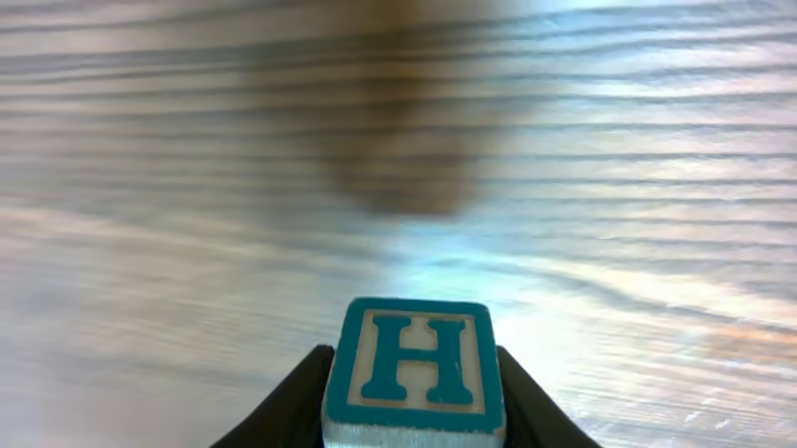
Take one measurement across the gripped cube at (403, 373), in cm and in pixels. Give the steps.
Physical size ≈ 3.1 cm
Edges: (330, 373), (498, 373)
Size in the image = 498 - 330 = 168 px
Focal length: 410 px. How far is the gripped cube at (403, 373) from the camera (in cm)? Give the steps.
Depth = focal length * physical size / size in the image = 410 * 3.1 / 168 = 7.6 cm
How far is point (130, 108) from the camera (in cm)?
10.9
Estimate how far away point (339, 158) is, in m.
0.112
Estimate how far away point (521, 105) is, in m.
0.101
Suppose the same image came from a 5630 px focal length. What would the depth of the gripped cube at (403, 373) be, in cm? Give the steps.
Depth = focal length * physical size / size in the image = 5630 * 3.1 / 168 = 103.9 cm
